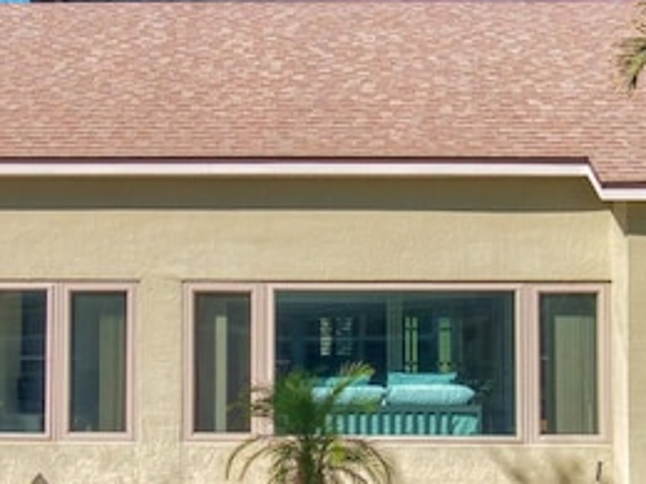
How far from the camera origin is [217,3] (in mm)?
18808

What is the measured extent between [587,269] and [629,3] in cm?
674

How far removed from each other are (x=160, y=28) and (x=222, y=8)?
4.37 feet

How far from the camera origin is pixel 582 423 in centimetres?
1299

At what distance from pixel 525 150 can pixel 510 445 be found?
3191mm

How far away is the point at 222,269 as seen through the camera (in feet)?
43.4

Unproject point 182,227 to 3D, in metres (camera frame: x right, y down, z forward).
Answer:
(-1.54, -0.16, 13.31)

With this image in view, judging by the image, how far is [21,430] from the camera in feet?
43.4

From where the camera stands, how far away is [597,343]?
13.0 metres

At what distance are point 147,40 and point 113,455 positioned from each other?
644cm

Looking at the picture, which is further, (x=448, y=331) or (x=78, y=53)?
(x=78, y=53)

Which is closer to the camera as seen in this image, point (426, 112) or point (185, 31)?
point (426, 112)

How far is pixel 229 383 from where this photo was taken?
43.3ft

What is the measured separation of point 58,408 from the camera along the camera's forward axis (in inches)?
520

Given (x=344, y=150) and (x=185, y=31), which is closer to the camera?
(x=344, y=150)

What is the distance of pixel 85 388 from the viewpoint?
13248 millimetres

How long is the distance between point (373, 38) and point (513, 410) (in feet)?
20.4

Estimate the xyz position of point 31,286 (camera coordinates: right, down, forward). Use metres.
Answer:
(-3.20, 0.49, 13.33)

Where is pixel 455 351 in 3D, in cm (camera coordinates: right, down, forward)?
(145, 119, 1315)

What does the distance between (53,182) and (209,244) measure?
1.86m

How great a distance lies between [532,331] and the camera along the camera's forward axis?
1302 centimetres
